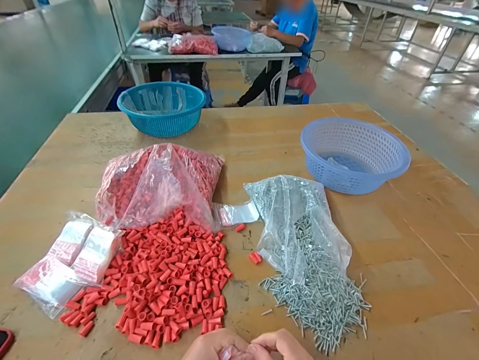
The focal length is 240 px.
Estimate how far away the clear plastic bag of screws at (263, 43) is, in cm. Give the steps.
Edge pixels: (251, 36), (283, 49)
True span ≈ 24.0 cm
Span in pixels = √((283 − 251)² + (49 − 36)²) = 35 px
Depth = focal length × true span / span in pixels = 240 × 24.0 / 35 = 164.6 cm
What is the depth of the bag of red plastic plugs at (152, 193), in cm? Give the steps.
Edge pixels: (99, 187), (215, 187)
True span ≈ 27.9 cm
Span in pixels = 215 − 99 = 116 px
Depth = focal length × true span / span in pixels = 240 × 27.9 / 116 = 57.7 cm
